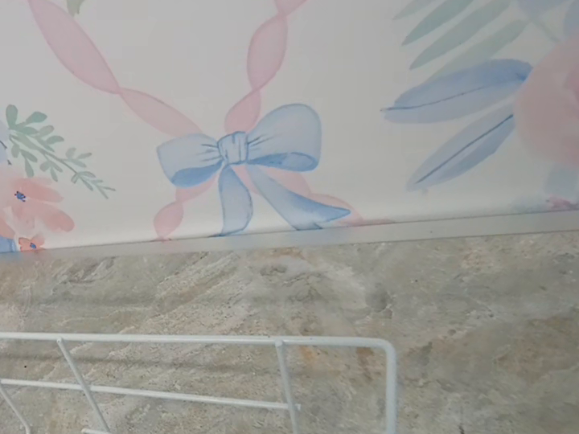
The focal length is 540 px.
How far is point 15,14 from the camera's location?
0.420 metres

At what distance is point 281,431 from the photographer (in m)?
0.381

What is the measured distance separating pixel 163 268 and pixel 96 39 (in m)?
0.197

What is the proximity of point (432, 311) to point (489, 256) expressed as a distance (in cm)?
6.2

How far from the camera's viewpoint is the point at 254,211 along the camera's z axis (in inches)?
21.02

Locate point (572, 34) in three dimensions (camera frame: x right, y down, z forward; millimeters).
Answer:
(164, -99, 427)

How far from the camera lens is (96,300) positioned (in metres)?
0.496

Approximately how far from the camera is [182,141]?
488mm

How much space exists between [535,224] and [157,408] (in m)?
0.320

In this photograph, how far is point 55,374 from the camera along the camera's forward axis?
44.2cm

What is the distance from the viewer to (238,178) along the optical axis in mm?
512

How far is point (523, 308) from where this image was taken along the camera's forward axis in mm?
429

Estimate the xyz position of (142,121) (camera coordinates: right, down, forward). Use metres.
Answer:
(-0.131, -0.078, 0.477)

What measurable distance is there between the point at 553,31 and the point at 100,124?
12.96 inches

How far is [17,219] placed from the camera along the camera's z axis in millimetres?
561

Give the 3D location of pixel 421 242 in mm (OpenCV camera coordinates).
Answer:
(98, 23, 485)

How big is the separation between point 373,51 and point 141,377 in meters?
0.287
